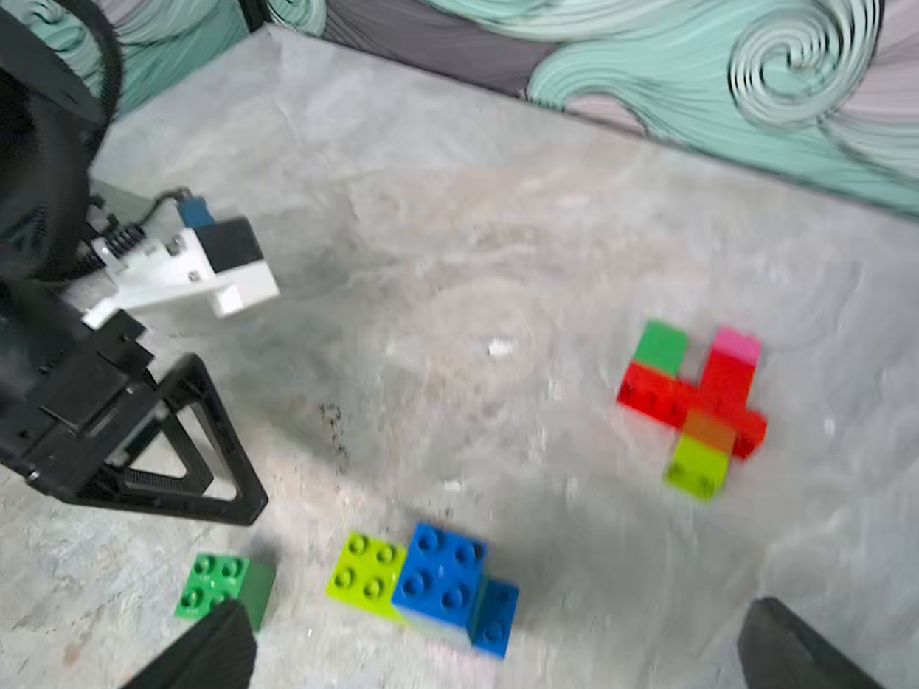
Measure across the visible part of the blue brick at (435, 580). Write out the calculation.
True size: about 3.4 cm
Edge pixels: (402, 570), (478, 595)
Size in pixels = sqrt((478 - 402)^2 + (595 - 570)^2) = 80 px
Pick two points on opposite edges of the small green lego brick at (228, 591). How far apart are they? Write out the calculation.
True size: about 4.8 cm
Edge pixels: (186, 583), (268, 599)
Size in pixels = sqrt((268 - 186)^2 + (599 - 583)^2) = 84 px
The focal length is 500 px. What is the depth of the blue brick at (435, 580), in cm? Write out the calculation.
Depth = focal length * true size / size in pixels = 500 * 3.4 / 80 = 21.2 cm
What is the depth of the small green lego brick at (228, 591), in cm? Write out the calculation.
Depth = focal length * true size / size in pixels = 500 * 4.8 / 84 = 28.6 cm
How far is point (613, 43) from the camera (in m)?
0.541
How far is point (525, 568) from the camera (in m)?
0.322
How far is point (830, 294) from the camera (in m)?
0.459
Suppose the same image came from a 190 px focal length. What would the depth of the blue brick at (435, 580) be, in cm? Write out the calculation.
Depth = focal length * true size / size in pixels = 190 * 3.4 / 80 = 8.1 cm
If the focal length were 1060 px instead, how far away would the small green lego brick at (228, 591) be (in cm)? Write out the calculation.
Depth = focal length * true size / size in pixels = 1060 * 4.8 / 84 = 60.6 cm
